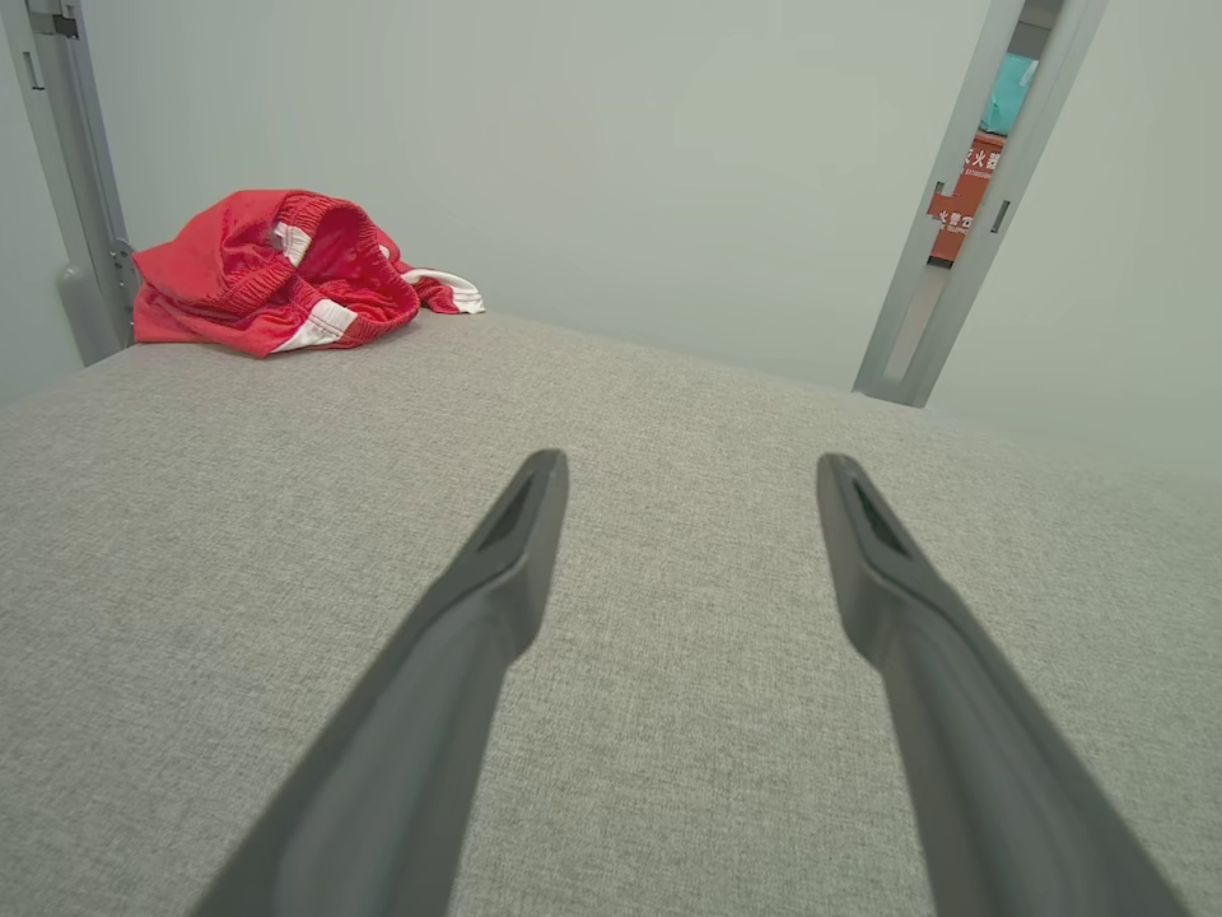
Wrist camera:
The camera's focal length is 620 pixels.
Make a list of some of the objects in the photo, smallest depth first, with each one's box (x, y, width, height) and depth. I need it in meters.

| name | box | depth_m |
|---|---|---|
| red jacket | [134, 190, 350, 167] | 0.377 |
| red fire extinguisher box | [928, 131, 78, 131] | 0.682 |

